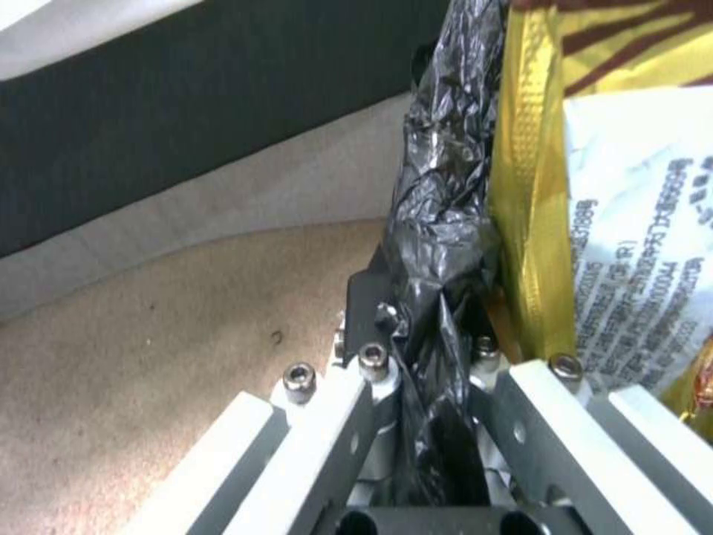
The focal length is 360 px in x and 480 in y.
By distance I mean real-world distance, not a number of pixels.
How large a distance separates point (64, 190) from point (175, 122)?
117 millimetres

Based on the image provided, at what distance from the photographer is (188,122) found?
12.53 inches

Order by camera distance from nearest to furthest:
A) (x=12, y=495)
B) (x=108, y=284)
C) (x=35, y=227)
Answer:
(x=35, y=227)
(x=12, y=495)
(x=108, y=284)

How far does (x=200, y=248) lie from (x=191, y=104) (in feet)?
0.997

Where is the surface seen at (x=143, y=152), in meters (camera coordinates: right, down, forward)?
(-0.194, -0.082, 0.324)

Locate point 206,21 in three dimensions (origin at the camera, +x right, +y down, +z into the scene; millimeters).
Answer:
(-113, -142, 268)

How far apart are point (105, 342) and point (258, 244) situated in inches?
9.93

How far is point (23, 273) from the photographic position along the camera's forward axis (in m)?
0.517

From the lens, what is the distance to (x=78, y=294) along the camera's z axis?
0.571 metres

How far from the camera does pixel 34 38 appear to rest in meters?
0.221

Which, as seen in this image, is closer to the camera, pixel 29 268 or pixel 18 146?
pixel 18 146

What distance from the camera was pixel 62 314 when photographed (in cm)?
56.0

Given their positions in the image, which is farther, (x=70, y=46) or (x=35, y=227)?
(x=35, y=227)

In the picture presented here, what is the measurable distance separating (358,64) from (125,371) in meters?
0.459

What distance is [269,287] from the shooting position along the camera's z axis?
53.5cm

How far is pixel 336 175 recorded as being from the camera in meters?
0.453

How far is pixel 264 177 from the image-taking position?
468 millimetres

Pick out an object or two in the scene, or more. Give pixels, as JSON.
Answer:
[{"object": "yellow wrapper", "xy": [527, 224]}, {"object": "black liner", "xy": [434, 224]}]
